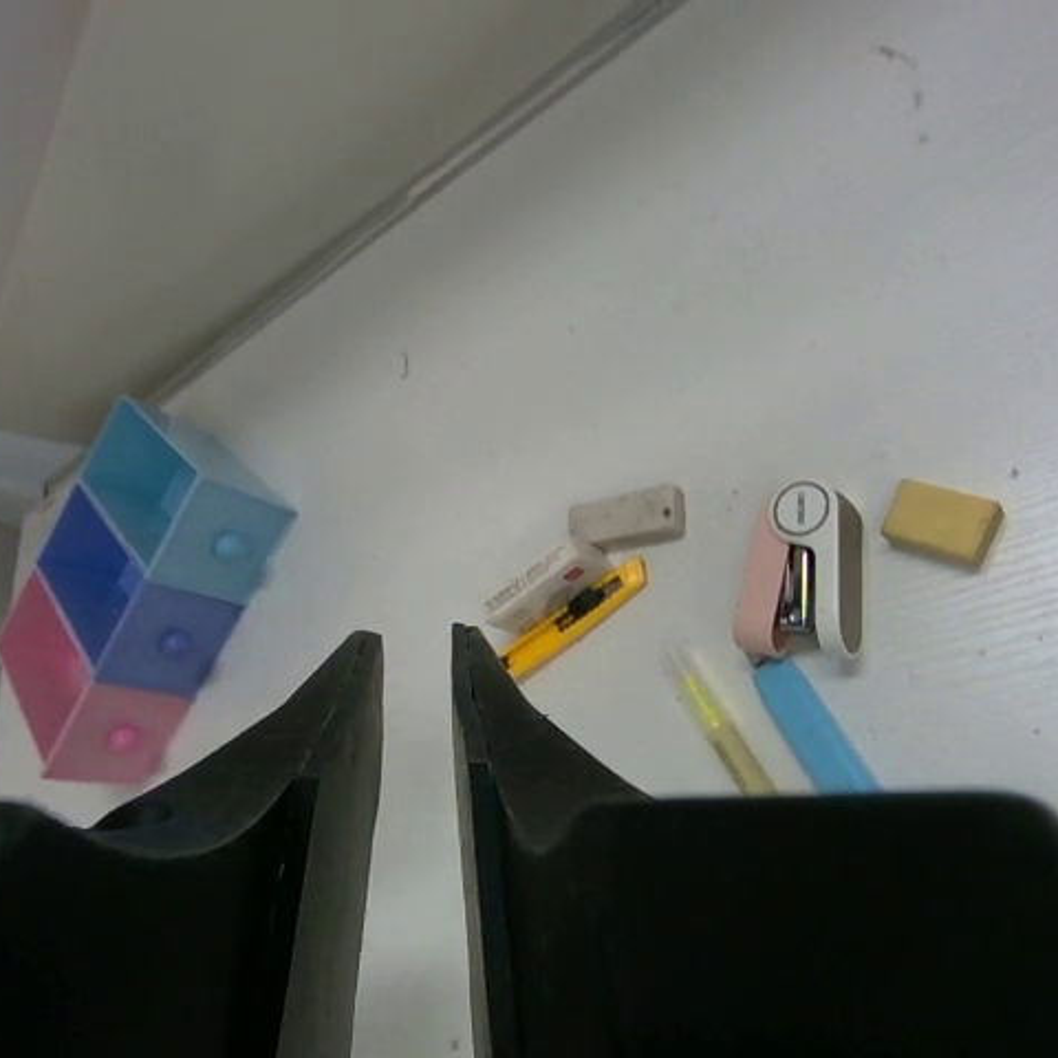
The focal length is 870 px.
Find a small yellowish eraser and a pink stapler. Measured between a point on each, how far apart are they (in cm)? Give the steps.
Small yellowish eraser: pixel (931, 519), depth ≈ 30.2 cm
Pink stapler: pixel (803, 589), depth ≈ 31.7 cm
Difference across the image ≈ 4.6 cm
Depth difference = 31.7 − 30.2 = 1.5 cm
Distance = √(difference across the image² + depth difference²) = √(4.6² + 1.5²) = 4.8 cm
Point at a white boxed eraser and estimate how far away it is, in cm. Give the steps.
Location: (646, 516)
Opposite edges: (572, 531), (685, 508)
Span in the image = √((685 − 572)² + (531 − 508)²) = 115 px
True span ≈ 5.3 cm
Distance from the camera = focal length × true span ÷ span in the image = 870 × 5.3 ÷ 115 = 40.1 cm
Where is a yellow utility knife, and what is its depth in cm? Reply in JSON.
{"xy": [567, 627], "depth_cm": 40.0}
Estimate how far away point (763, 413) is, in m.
0.371
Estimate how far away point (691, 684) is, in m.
0.350
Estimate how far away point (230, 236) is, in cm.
66.8
